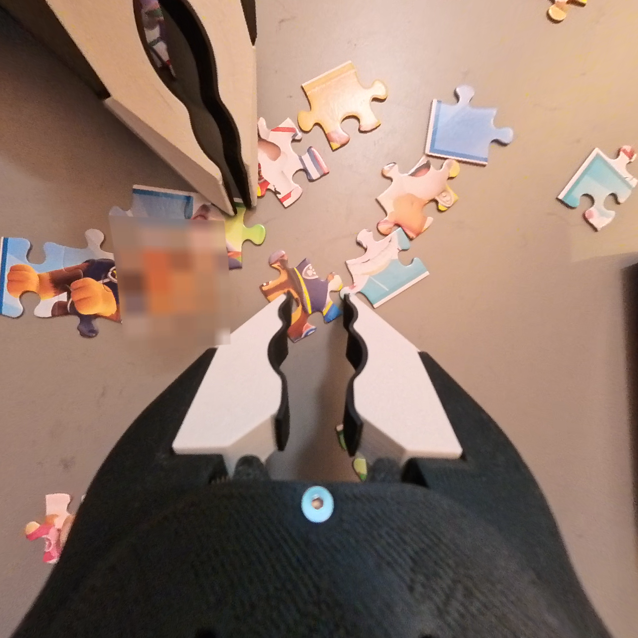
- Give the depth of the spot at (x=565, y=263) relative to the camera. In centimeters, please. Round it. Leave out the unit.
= 16
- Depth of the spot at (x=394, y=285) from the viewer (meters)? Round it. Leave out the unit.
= 0.16
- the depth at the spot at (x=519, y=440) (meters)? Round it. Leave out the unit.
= 0.16
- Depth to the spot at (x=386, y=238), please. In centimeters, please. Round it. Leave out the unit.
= 16
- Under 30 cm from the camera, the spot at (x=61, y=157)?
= Yes
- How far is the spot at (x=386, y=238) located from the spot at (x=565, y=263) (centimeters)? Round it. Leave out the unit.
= 11
